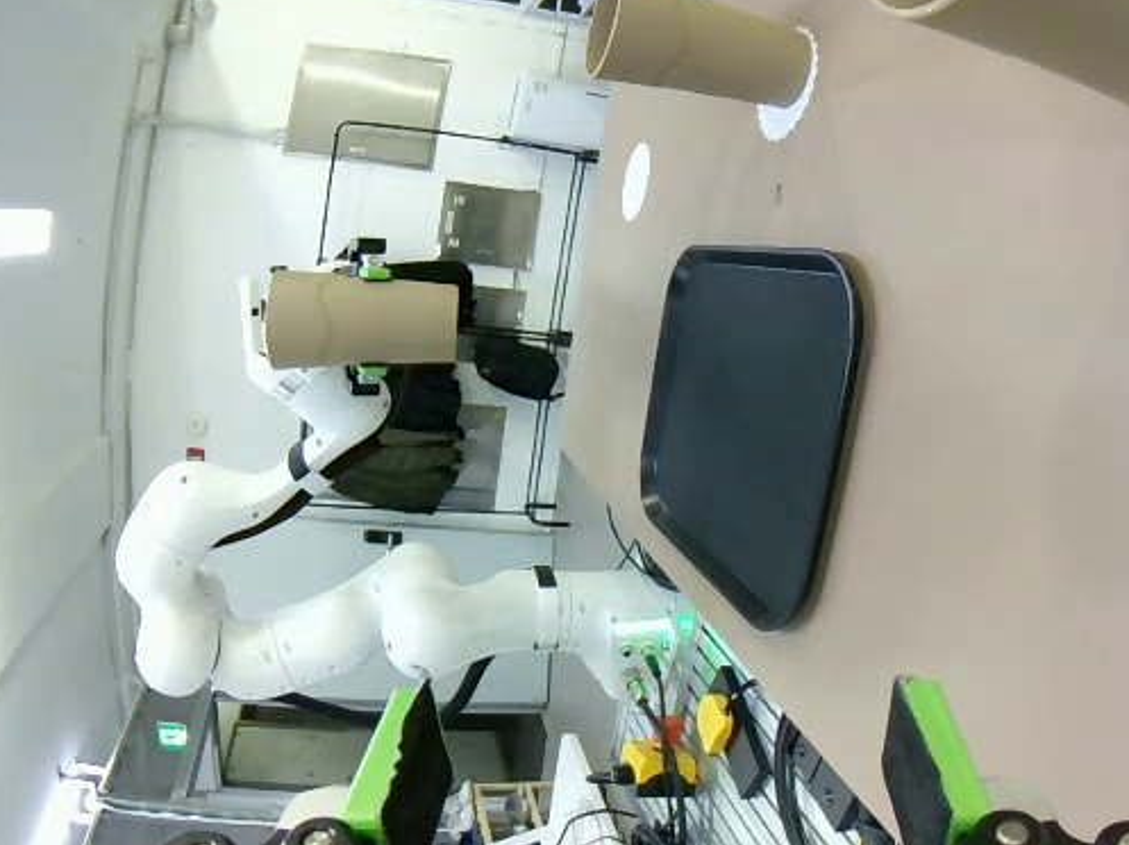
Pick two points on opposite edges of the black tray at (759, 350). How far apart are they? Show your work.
Actual span ≈ 26.4 cm
Edges: (720, 589), (774, 250)
Span in pixels = √((774 - 720)² + (589 - 250)²) = 343 px
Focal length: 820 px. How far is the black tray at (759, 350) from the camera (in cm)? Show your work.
Distance from the camera = focal length · actual span / span in pixels = 820 · 26.4 / 343 = 63.1 cm
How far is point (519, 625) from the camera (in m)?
1.03
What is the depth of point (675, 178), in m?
0.83
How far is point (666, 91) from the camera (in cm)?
86.4
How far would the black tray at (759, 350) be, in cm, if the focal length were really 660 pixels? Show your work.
Distance from the camera = focal length · actual span / span in pixels = 660 · 26.4 / 343 = 50.8 cm
